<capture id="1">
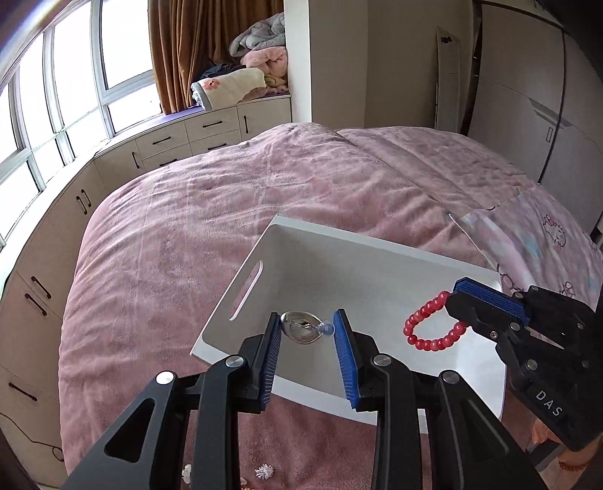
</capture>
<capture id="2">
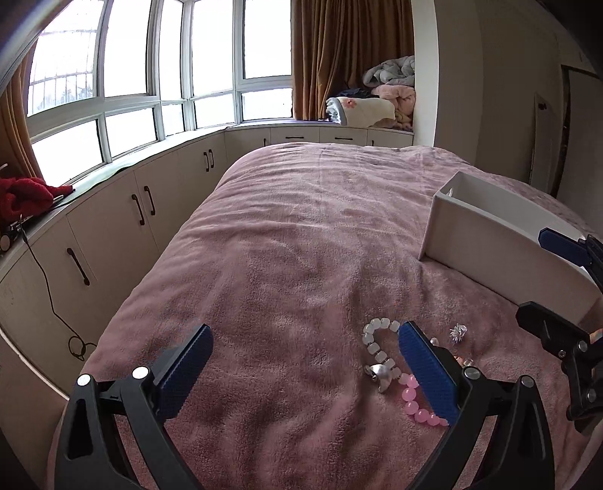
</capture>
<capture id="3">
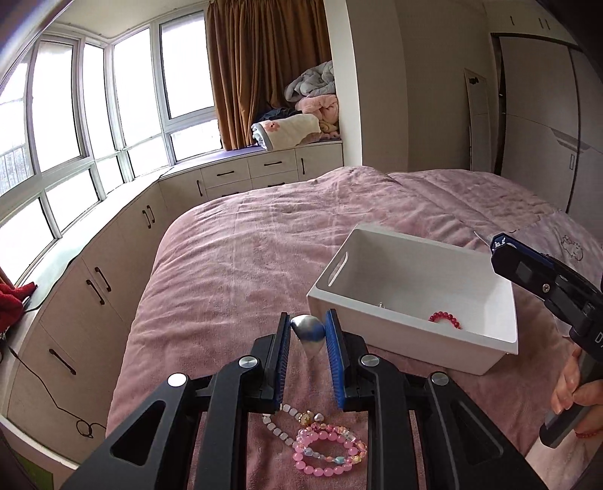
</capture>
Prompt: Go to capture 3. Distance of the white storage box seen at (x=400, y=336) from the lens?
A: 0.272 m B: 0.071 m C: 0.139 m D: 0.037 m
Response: A

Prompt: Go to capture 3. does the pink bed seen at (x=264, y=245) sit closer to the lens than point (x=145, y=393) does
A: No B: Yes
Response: A

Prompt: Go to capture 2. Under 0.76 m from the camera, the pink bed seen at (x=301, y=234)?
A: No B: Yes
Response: B

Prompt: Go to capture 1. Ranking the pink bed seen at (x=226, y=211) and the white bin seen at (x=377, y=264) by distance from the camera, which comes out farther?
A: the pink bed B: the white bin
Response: A

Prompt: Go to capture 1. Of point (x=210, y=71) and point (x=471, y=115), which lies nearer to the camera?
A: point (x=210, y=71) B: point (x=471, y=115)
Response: A

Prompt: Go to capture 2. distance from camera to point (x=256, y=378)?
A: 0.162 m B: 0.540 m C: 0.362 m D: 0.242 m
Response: A

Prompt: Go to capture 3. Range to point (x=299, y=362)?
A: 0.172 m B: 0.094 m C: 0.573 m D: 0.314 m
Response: D

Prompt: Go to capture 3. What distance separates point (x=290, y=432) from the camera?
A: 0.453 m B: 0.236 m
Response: B

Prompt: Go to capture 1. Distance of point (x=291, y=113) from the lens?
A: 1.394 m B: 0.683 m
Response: A

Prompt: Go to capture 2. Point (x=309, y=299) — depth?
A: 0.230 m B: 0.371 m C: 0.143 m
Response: A

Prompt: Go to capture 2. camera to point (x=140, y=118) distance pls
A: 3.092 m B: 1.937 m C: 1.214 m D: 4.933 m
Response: C

